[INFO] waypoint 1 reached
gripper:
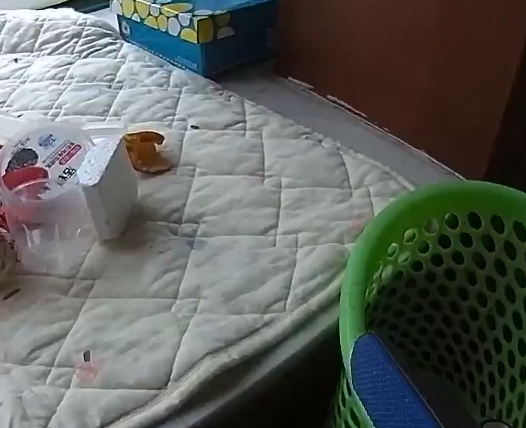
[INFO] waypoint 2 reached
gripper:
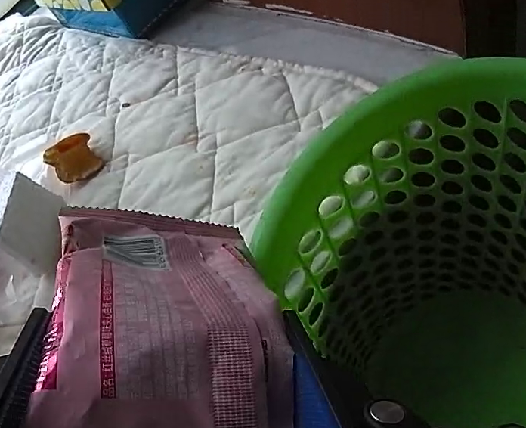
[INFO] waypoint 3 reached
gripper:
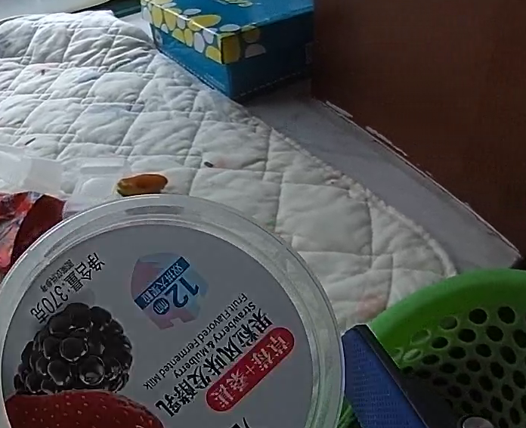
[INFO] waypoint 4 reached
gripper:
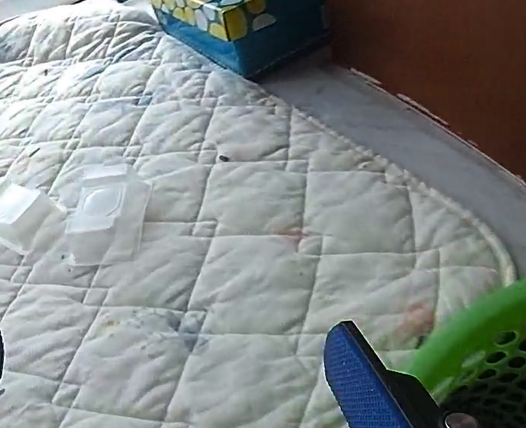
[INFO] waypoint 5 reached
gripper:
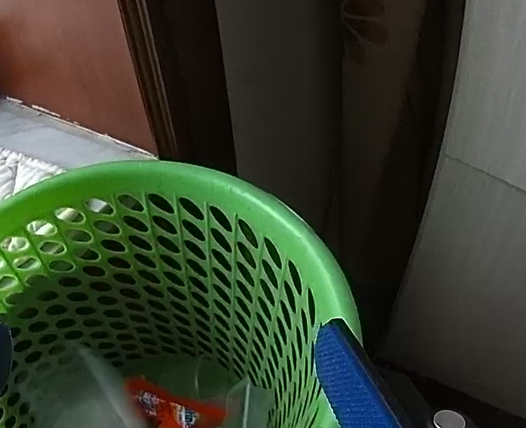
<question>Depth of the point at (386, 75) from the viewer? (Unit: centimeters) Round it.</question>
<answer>Somewhere near 58 cm.</answer>
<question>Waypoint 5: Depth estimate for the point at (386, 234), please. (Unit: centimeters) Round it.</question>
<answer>Roughly 81 cm.</answer>
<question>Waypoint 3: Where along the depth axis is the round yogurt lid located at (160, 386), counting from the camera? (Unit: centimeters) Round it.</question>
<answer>Somewhere near 11 cm.</answer>
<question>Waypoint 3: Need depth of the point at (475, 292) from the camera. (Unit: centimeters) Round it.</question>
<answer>Around 26 cm.</answer>
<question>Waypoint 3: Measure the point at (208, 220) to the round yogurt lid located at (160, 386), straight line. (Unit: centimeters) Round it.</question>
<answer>About 4 cm apart.</answer>
